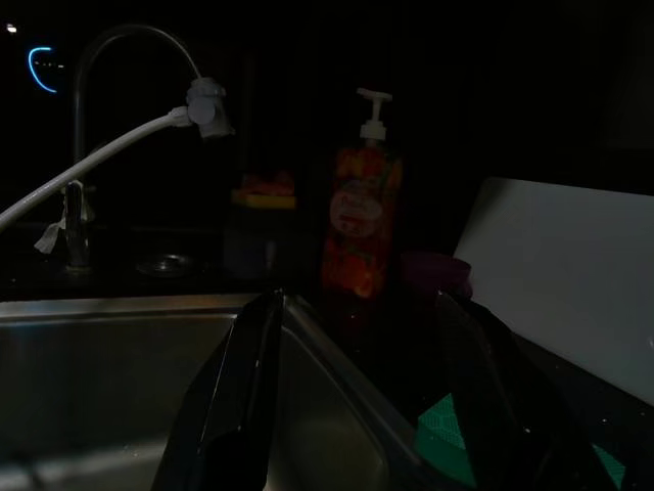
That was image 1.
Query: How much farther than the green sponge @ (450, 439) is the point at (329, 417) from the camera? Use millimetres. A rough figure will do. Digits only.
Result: 155
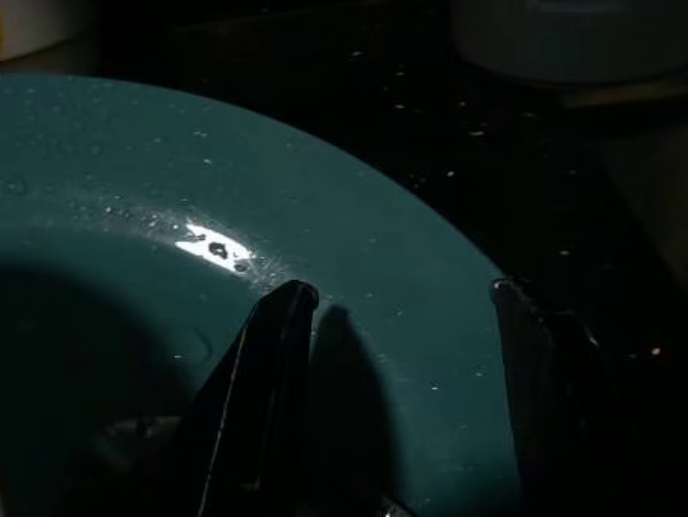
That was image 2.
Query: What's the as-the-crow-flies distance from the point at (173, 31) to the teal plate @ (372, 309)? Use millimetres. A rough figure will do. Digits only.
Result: 277
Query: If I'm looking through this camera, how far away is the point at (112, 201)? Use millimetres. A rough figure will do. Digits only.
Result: 134
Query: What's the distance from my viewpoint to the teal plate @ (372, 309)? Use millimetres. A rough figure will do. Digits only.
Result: 120
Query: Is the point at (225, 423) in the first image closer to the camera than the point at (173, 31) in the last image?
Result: Yes
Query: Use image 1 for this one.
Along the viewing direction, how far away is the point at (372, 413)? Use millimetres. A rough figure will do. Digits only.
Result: 350
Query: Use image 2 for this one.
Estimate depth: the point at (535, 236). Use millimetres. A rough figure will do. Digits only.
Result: 183
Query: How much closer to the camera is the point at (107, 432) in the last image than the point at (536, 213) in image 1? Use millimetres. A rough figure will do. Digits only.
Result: 442
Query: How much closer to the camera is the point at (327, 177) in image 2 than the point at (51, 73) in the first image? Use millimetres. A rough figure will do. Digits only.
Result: 370
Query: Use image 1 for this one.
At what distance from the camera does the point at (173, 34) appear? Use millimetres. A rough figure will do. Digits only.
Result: 421
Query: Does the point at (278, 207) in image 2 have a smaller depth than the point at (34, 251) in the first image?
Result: Yes
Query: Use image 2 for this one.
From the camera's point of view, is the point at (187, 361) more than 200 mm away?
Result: No
